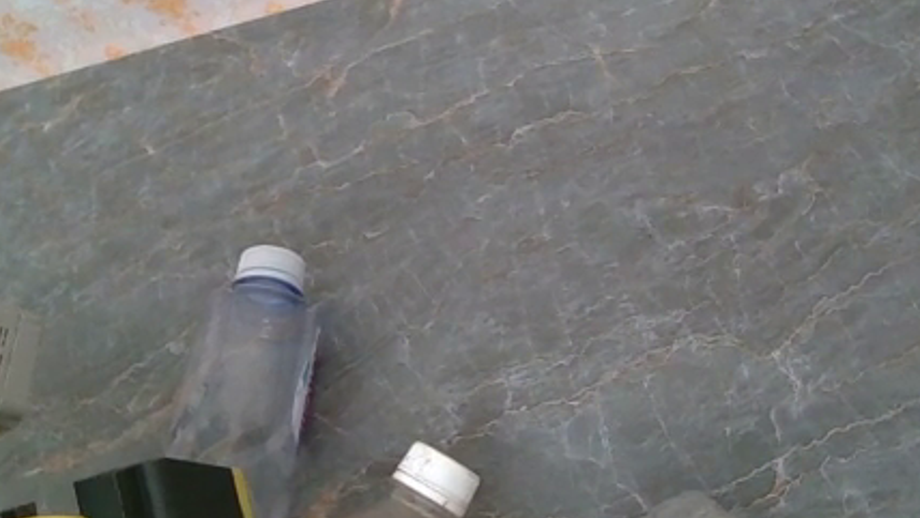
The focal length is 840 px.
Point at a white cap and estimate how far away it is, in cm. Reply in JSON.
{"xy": [430, 473], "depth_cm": 30.9}
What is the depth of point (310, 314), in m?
0.398
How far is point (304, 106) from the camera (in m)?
0.516
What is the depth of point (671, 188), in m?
0.394
